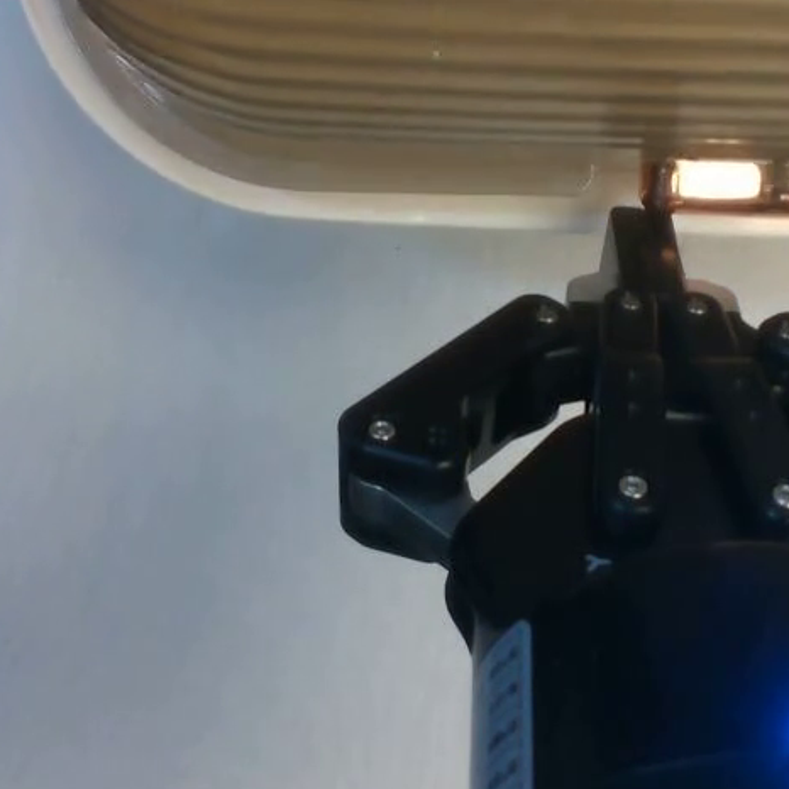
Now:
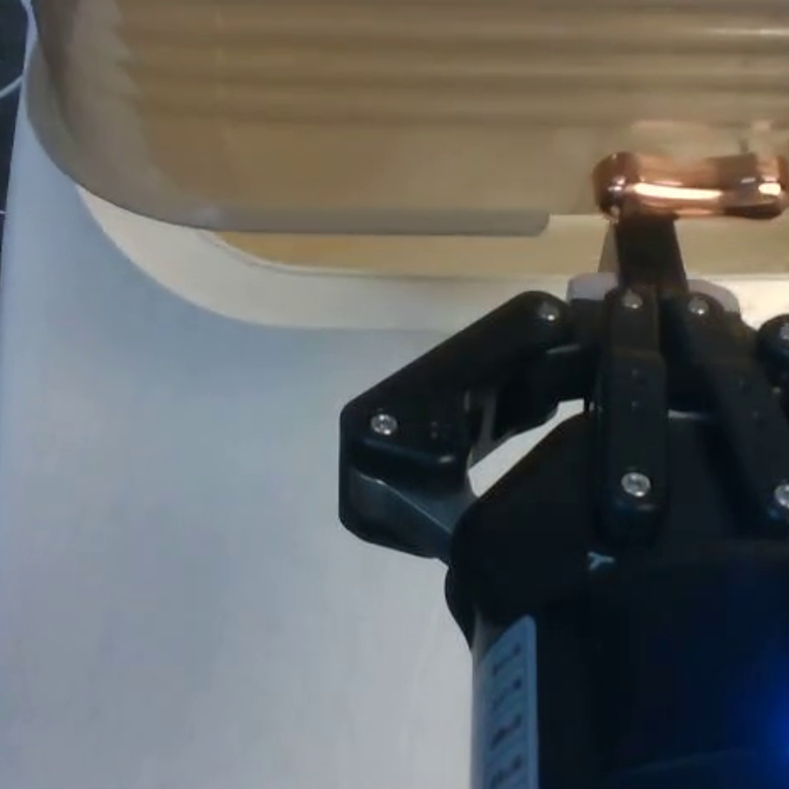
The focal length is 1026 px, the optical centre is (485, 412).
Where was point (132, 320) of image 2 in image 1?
[121, 232]
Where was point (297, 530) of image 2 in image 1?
[305, 470]
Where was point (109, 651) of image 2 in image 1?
[99, 596]
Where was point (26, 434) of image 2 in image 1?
[3, 358]
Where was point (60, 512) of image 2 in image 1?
[42, 445]
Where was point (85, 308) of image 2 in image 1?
[67, 217]
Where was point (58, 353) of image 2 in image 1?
[38, 267]
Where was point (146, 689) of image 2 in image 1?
[140, 638]
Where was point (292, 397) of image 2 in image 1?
[300, 322]
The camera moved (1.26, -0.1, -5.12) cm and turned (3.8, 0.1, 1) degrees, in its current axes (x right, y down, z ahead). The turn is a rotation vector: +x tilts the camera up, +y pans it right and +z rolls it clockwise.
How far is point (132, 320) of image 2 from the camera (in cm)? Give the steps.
In image 1: (121, 232)
Lens distortion: small
With the camera's turn undone = (121, 232) rotated by (-3.8, -0.1, -1) degrees = (120, 308)
Disparity in x = 120 - 132 = -12 px
Pixels from centre = 120 - 485 = -365 px
Depth = (focal length * move right - pixels from centre * move ahead) / disparity = (1026 * 1.26 - (-365) * (-5.12)) / (-12) = (1292.76 - 1868.8) / (-12) = -576.04 / (-12) = 48.0 cm
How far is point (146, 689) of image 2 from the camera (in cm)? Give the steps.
In image 1: (140, 638)
Lens distortion: small
With the camera's turn undone = (140, 638) rotated by (-3.8, -0.1, -1) degrees = (137, 717)
Disparity in y = 717 - 689 = 28 px
Pixels from centre = 717 - 412 = 305 px
Depth = (focal length * move down - pixels from centre * move ahead) / disparity = (1026 * (-0.1) - 305 * (-5.12)) / 28 = (-102.6 - (-1561.6)) / 28 = 1459 / 28 = 52.1 cm
